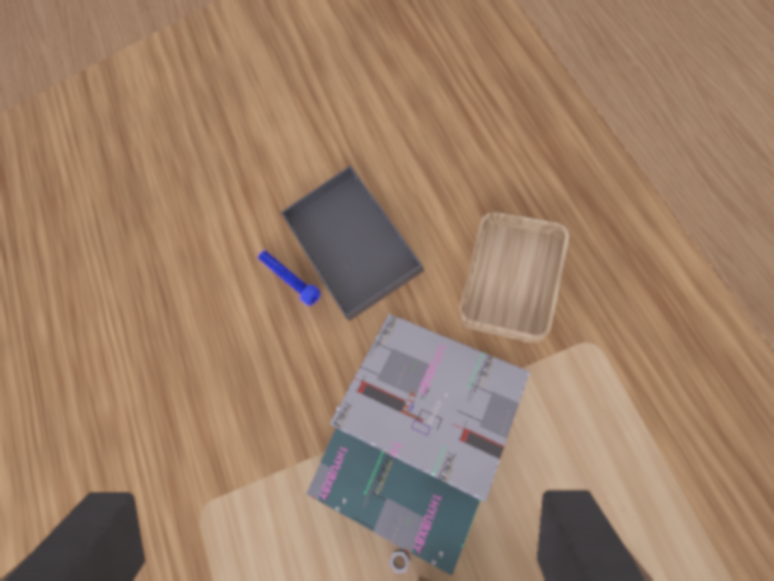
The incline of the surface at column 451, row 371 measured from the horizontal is 17 deg.
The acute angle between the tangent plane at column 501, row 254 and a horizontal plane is 0 deg.
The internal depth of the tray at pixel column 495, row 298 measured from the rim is 0.014 m.
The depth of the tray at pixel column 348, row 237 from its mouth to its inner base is 0.009 m.
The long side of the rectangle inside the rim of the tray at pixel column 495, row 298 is 0.066 m.
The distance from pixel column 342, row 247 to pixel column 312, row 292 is 0.038 m.
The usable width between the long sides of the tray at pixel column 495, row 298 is 0.047 m.
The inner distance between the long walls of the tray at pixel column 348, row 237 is 0.054 m.
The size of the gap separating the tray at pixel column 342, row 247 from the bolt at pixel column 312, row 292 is 0.005 m.
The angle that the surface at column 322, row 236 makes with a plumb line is 90 deg.
